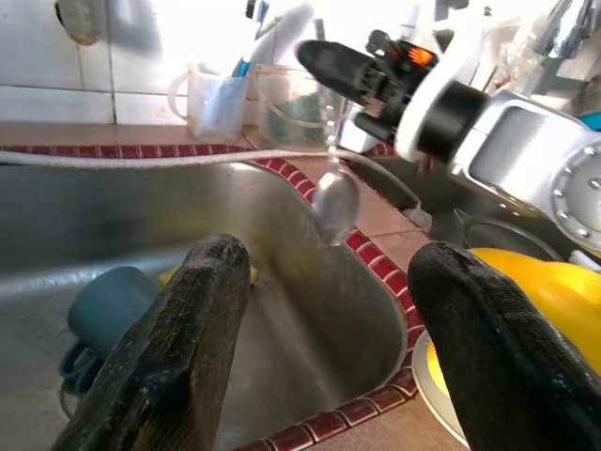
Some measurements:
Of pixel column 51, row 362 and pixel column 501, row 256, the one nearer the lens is pixel column 501, row 256.
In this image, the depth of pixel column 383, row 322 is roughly 30.4 cm.
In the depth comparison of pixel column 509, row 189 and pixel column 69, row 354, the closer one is pixel column 509, row 189.
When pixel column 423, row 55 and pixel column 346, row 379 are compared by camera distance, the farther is pixel column 346, row 379.
